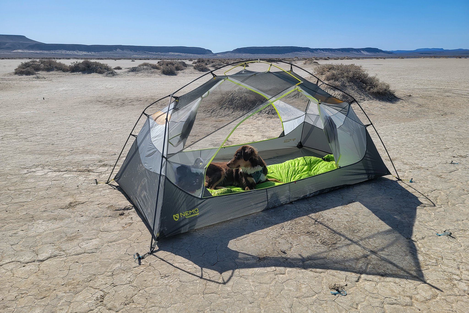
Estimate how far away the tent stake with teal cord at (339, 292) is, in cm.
311.3
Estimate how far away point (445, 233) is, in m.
4.090
